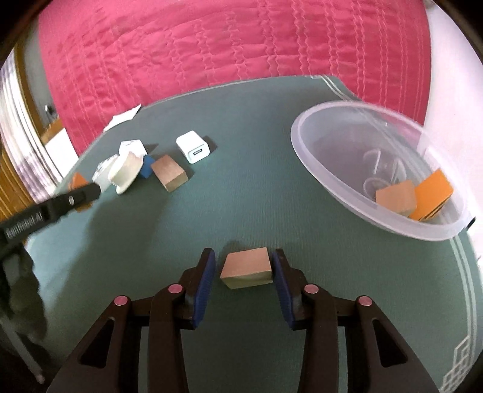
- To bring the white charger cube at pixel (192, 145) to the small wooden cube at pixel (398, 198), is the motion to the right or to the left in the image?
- right
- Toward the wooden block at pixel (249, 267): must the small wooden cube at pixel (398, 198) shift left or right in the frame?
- left
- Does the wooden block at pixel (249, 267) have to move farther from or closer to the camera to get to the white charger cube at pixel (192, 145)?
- farther
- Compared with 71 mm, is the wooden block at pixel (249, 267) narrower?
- yes
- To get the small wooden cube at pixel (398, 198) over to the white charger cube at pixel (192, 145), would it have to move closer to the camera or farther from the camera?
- farther
